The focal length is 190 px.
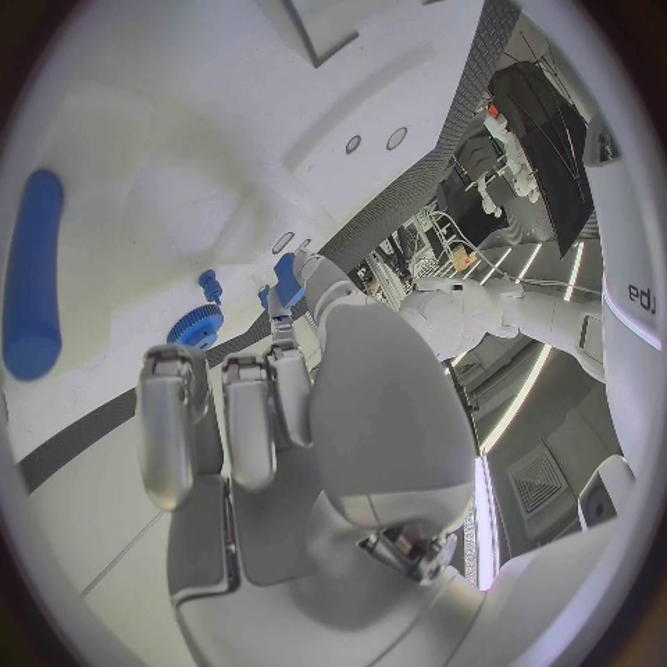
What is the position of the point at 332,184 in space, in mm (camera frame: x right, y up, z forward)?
(4, 99, 136)

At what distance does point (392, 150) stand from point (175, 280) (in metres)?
0.198

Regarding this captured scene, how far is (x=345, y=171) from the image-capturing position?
130 millimetres

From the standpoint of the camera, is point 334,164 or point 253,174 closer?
point 253,174

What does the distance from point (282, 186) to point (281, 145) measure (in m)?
0.028

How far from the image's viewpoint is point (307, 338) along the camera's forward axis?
148.7 cm

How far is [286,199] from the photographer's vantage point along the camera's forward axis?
121 millimetres

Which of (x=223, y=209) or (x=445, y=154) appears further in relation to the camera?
(x=445, y=154)

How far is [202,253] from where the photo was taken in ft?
0.344

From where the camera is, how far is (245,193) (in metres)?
0.093

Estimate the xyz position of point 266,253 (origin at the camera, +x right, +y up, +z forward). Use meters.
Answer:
(-0.058, 0.060, 0.164)

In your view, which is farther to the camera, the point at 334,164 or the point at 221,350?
the point at 221,350

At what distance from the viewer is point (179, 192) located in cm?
6.1

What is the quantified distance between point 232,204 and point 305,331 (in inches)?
55.16

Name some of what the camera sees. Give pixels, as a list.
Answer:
- black umbrella-like photo light [545,117]

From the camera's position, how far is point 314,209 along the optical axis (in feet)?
0.510

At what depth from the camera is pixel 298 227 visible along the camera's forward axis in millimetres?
163

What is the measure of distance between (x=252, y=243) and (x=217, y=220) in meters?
0.044
